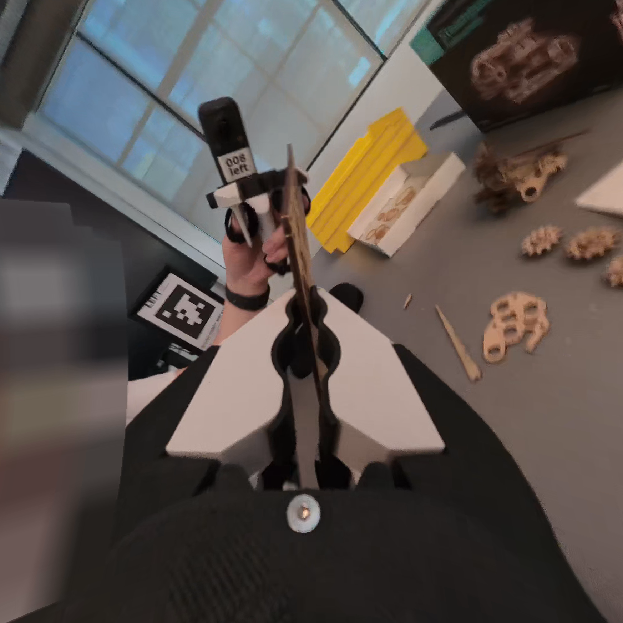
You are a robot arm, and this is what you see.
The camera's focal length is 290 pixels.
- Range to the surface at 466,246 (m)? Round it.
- ~0.34 m
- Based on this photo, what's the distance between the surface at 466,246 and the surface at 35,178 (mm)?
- ~1777 mm
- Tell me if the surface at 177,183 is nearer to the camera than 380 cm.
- yes
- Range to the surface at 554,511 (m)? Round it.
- ~0.16 m
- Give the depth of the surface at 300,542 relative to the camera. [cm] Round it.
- ~5 cm
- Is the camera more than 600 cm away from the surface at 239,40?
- no
